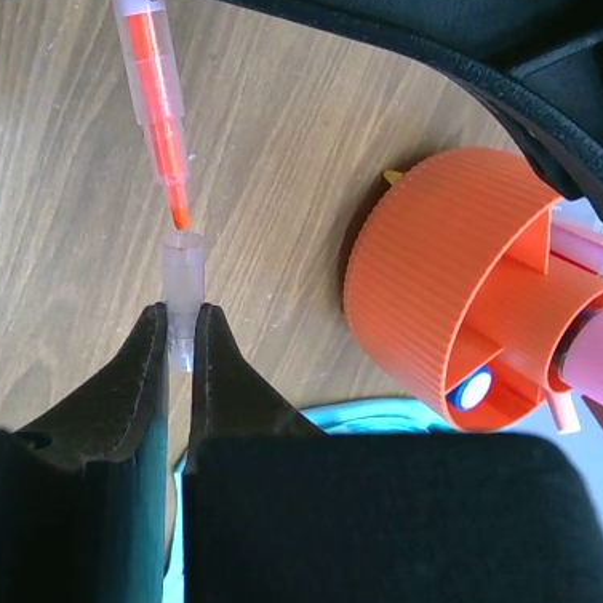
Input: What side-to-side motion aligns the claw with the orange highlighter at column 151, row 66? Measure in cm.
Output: Roughly 0.5 centimeters left for the orange highlighter at column 151, row 66.
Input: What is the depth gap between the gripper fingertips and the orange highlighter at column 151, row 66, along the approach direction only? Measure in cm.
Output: 2.4 centimeters.
